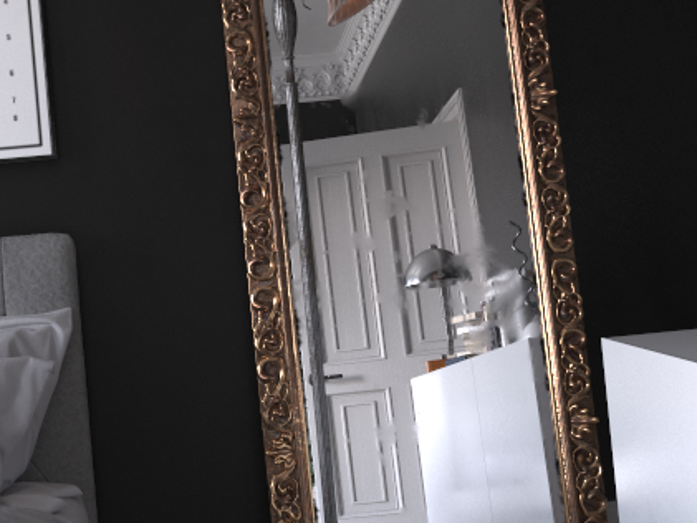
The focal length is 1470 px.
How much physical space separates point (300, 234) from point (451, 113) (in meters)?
0.87

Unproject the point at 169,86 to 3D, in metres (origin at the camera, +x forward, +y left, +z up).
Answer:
(4.41, 0.54, 0.53)

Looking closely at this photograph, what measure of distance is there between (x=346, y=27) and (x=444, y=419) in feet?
3.95

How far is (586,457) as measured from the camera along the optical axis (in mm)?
4426

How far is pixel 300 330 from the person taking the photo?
4.36m

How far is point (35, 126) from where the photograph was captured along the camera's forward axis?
4312 mm

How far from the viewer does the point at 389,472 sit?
4370mm

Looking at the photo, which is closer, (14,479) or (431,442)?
(14,479)

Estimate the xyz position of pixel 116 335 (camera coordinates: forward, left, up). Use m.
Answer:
(4.41, 0.70, -0.22)

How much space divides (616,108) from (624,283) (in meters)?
0.54

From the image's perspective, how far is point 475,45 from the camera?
4.48 metres

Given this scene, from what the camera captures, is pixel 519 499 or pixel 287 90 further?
pixel 519 499

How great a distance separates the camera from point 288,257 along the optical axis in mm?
4367

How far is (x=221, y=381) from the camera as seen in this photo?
14.6 feet

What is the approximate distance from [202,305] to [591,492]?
1.27 m

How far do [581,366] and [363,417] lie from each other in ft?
2.20

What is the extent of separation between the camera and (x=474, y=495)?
4.40 metres

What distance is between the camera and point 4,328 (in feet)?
13.6

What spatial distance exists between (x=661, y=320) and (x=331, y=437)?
1.11 m

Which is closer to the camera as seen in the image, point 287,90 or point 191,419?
point 287,90

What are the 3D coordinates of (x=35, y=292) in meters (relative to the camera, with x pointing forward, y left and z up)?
(4.21, 0.91, -0.09)
